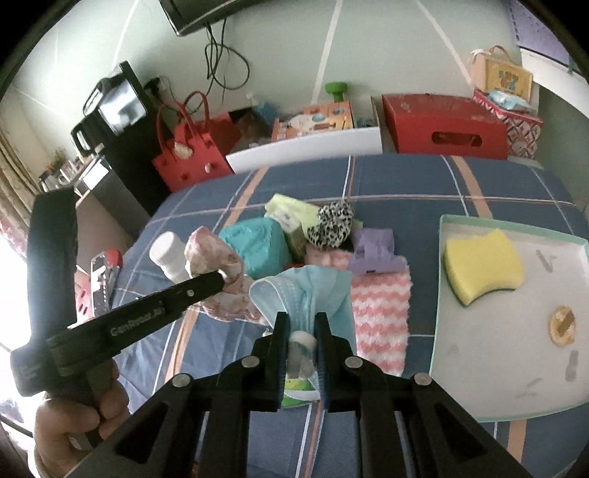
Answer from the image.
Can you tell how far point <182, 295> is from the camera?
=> Looks like 13.1cm.
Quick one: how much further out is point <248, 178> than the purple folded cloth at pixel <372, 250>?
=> Roughly 27.1cm.
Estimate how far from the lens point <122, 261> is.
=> I'd say 52.5cm.
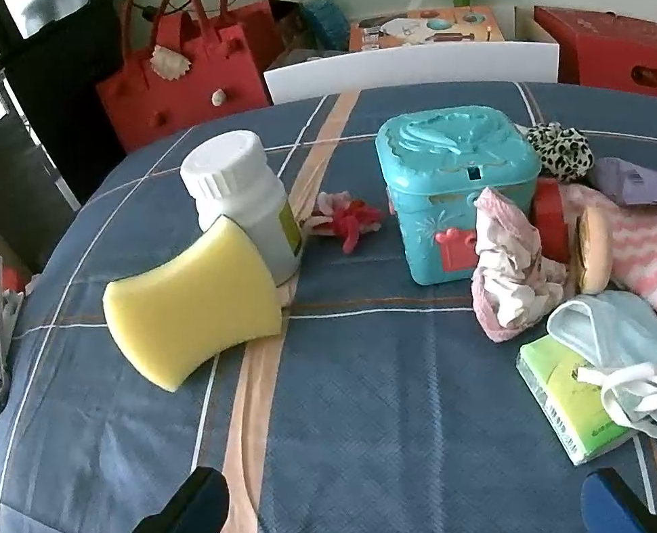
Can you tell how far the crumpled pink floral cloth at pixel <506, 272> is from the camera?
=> Looks like 18.2cm.
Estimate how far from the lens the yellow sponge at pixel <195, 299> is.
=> I'd say 22.0cm.
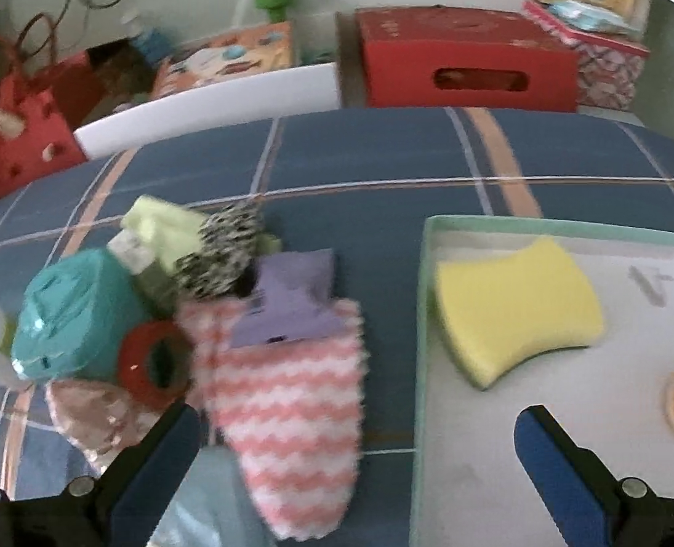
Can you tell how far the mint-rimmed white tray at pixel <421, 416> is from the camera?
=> Looks like 17.2cm.
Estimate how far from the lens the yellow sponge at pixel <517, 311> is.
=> I'd say 19.4cm.
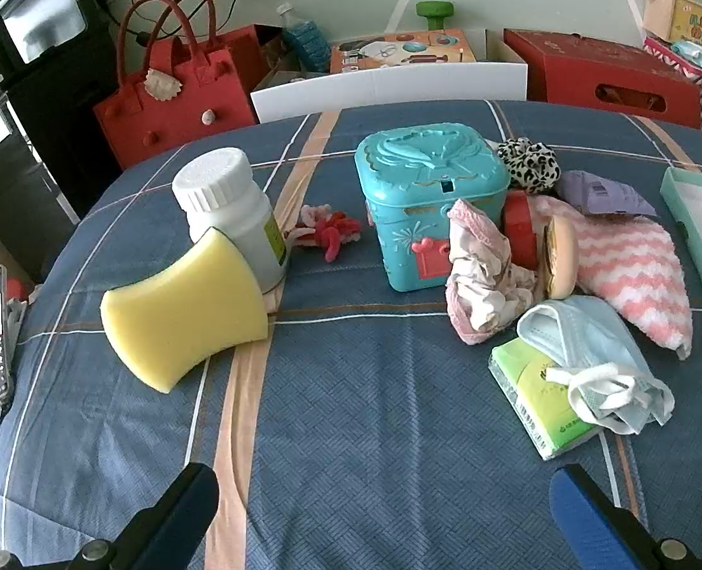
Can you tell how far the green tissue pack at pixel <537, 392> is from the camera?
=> Looks like 16.6cm.
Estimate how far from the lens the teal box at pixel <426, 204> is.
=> I'd say 19.6cm.
